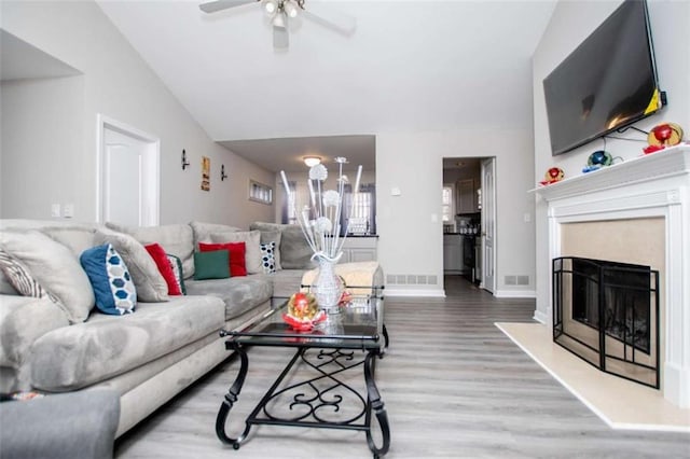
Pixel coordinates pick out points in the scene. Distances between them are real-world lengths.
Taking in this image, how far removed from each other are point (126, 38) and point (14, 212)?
2031mm

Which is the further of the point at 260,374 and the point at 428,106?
the point at 428,106

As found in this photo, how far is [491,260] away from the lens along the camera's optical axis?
16.0 feet

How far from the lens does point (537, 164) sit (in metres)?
3.33

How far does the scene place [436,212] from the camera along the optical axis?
4.73 m

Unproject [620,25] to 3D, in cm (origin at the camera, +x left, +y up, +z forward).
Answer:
(-176, 131, 205)

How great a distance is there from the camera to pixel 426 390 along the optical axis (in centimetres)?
182

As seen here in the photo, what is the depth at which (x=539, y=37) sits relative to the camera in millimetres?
3279

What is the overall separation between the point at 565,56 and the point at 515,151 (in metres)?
1.93

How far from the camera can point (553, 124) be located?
113 inches

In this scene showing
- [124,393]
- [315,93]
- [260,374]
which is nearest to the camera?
[124,393]

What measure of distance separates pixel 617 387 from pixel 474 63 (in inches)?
130

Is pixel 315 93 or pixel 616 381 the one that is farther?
pixel 315 93

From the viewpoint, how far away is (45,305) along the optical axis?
1307 mm

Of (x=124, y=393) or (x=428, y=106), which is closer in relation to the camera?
(x=124, y=393)

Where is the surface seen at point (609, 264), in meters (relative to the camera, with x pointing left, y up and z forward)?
(-1.81, -0.24, 2.20)

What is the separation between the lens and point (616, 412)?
5.21ft

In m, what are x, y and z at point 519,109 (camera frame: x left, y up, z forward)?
(-2.29, 1.58, 4.21)

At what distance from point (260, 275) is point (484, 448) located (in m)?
2.43

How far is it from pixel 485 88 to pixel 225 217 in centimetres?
428

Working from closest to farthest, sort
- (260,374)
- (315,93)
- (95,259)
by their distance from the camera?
(95,259) → (260,374) → (315,93)

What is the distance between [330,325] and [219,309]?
875 millimetres

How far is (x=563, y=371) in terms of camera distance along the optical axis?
2.08m
